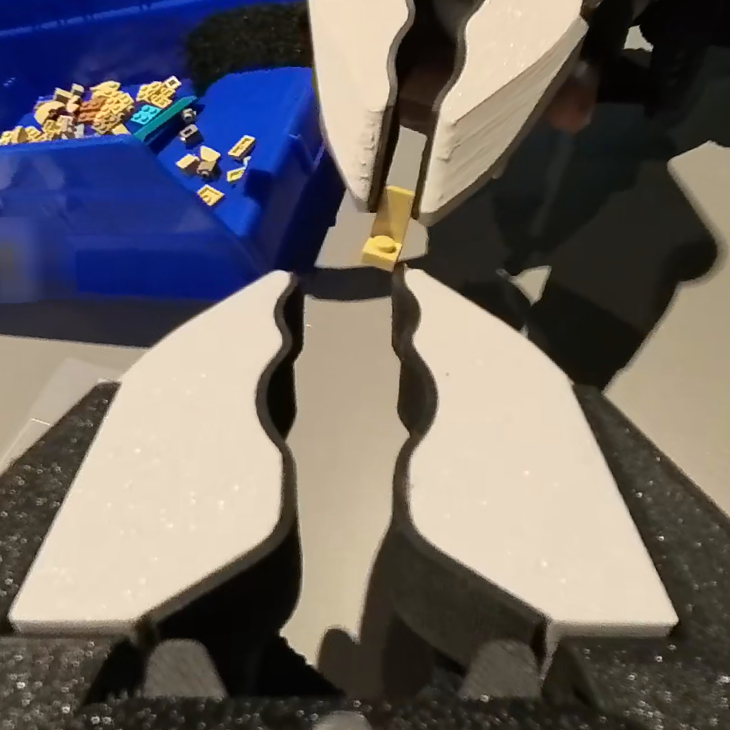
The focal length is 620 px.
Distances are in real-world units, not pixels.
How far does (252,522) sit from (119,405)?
3.0cm

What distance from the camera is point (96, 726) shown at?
5.2 centimetres

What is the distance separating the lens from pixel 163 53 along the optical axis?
397mm

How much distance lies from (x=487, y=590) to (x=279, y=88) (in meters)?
0.37

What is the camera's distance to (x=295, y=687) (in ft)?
0.63

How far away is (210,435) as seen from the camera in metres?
0.08

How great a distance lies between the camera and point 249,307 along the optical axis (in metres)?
0.11

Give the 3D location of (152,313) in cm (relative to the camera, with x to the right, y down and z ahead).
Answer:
(-10.4, -2.7, 29.8)

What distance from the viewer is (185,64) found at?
15.70 inches

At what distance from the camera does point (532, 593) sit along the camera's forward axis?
6.7 cm

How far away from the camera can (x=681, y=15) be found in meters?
0.23

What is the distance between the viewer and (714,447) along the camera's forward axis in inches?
7.75

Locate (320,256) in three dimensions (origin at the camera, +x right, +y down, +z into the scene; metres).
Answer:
(-0.022, -0.052, 0.288)

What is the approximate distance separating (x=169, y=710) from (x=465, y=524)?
36 millimetres

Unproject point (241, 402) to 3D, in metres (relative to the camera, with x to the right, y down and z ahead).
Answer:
(-0.018, 0.005, 0.090)

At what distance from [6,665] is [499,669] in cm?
4.6
